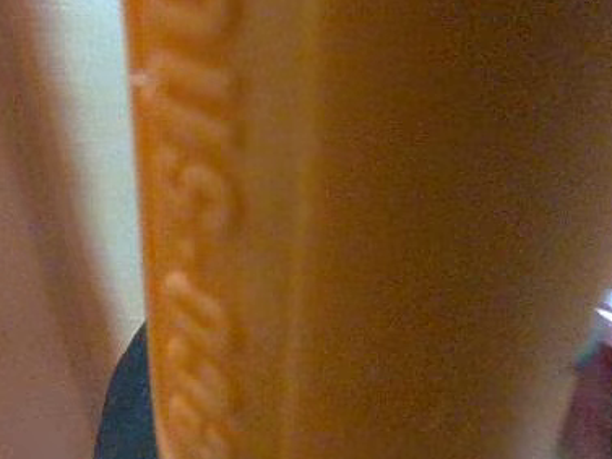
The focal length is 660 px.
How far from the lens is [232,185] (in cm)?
5.0

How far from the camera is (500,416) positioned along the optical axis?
0.189ft

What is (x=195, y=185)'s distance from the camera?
0.171 feet

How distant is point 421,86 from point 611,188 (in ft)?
0.057

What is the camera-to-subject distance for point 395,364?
2.08 inches

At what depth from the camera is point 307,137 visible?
4.5 centimetres

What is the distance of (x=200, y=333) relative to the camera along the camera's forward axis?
58 mm

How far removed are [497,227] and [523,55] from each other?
12 millimetres

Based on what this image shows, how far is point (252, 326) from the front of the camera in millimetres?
55

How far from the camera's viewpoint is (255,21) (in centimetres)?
4.4

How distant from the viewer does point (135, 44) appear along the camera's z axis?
0.168 feet

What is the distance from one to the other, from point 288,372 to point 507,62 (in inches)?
1.14

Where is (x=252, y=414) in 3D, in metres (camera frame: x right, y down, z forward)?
(-0.005, 0.016, 0.058)

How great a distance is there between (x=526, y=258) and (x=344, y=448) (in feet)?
0.071

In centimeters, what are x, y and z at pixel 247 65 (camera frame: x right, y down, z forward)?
(-0.4, -1.1, 4.5)

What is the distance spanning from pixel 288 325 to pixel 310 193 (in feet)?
0.038

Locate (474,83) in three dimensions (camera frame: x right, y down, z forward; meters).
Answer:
(0.010, -0.009, 0.043)

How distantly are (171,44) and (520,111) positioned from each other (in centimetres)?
2.5
